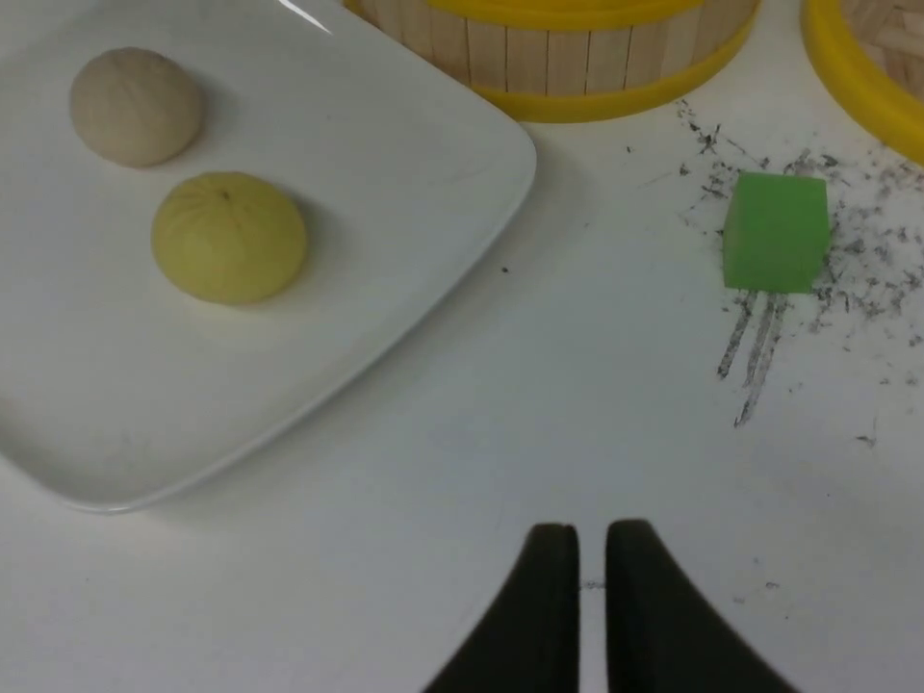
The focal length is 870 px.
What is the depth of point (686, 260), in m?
0.374
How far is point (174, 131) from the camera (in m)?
0.368
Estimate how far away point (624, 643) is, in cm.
9.5
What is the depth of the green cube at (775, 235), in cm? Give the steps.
Real size ≈ 4.7 cm
Edges: (771, 292), (781, 176)
Size in the image = √((781 - 771)² + (292 - 176)²) = 116 px
Depth = focal length × real size / size in the image = 870 × 4.7 / 116 = 35.2 cm
